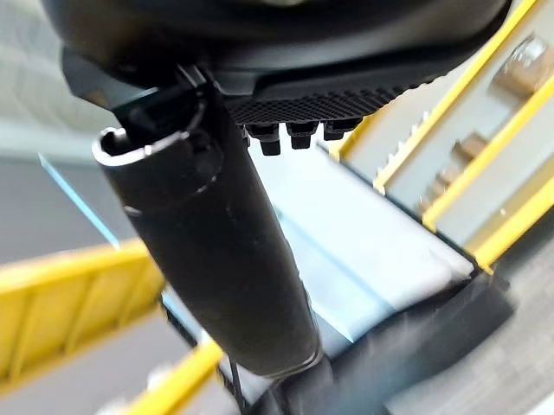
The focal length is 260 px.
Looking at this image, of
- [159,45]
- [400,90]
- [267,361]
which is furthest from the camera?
[267,361]

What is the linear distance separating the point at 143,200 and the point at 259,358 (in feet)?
0.220

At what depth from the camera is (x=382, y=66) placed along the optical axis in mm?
61

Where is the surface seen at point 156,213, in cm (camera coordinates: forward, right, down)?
(5.8, -2.7, 0.0)

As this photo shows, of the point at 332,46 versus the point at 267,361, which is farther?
the point at 267,361

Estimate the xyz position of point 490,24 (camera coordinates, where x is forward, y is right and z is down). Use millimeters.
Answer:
(57, 48, -42)

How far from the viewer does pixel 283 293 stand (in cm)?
7.9

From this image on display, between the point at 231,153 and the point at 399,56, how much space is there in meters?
0.044

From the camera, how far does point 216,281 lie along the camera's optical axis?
6.8 centimetres

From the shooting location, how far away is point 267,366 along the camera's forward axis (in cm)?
9.4

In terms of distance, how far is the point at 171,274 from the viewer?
0.216 feet

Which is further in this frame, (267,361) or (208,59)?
(267,361)

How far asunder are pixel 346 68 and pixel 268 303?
6.5cm

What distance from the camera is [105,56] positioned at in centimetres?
5.0

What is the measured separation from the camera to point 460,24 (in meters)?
0.055

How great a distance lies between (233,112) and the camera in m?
0.076

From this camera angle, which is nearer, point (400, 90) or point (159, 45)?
point (159, 45)

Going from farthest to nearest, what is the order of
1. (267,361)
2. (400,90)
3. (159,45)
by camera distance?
(267,361)
(400,90)
(159,45)

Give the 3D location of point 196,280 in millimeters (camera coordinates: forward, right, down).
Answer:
(67, -20, 17)

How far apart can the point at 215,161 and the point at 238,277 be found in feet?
0.101

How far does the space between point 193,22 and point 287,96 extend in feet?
0.091

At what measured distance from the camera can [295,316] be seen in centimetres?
8.7

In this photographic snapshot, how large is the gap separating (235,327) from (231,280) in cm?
1.8
